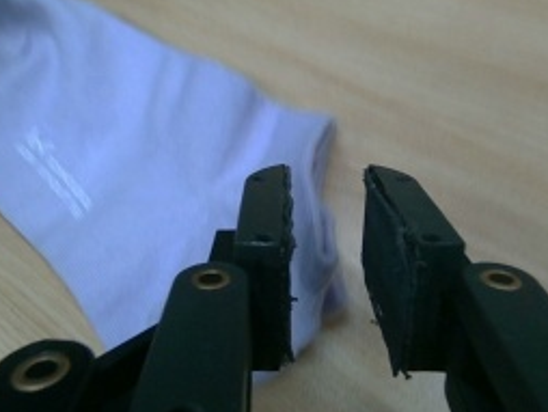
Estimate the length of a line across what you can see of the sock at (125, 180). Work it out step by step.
True size ≈ 9.1 cm
Edge pixels: (73, 291), (187, 54)
Size in pixels = √((187 - 73)² + (291 - 54)²) = 263 px
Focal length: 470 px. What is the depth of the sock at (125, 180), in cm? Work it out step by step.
Distance = focal length × true size / size in pixels = 470 × 9.1 / 263 = 16.3 cm
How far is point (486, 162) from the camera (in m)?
0.152
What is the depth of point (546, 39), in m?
0.174
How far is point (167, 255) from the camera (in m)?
0.137
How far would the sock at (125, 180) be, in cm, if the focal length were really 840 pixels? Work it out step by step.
Distance = focal length × true size / size in pixels = 840 × 9.1 / 263 = 29.1 cm
